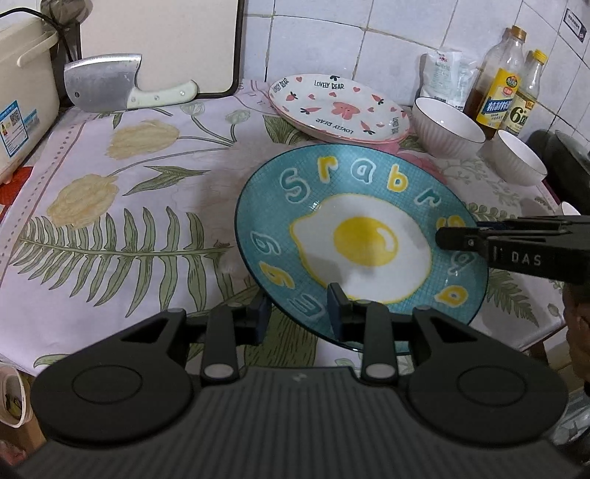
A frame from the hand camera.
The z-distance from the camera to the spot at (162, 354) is 6.3 centimetres.
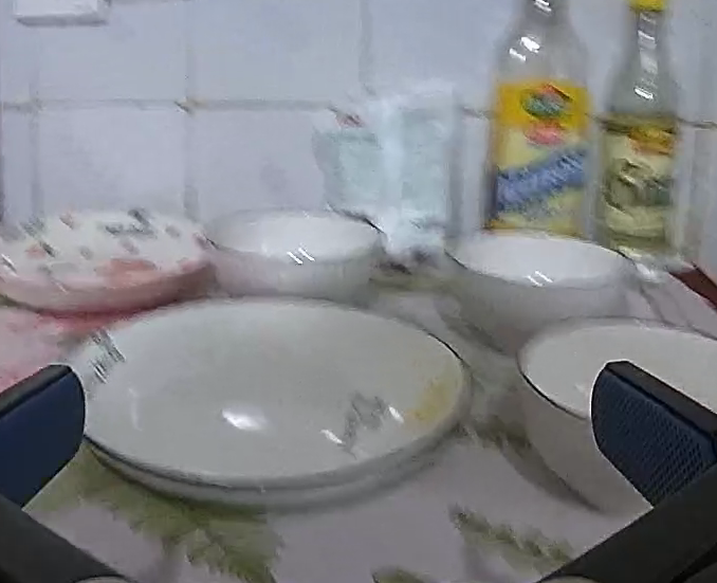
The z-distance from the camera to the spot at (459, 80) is 63.4 centimetres.
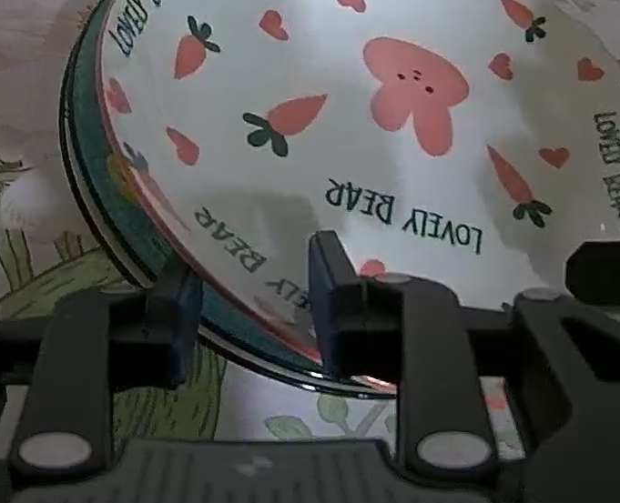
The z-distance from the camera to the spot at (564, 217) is 21.8 centimetres.
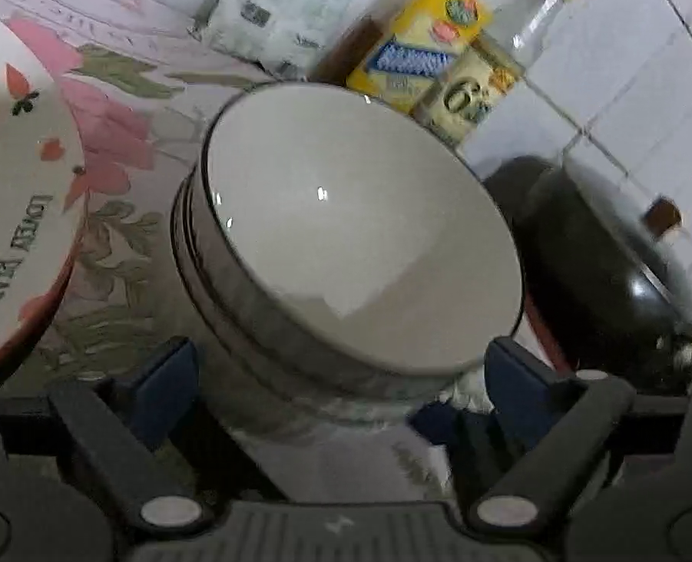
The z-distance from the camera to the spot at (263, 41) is 41.6 centimetres.
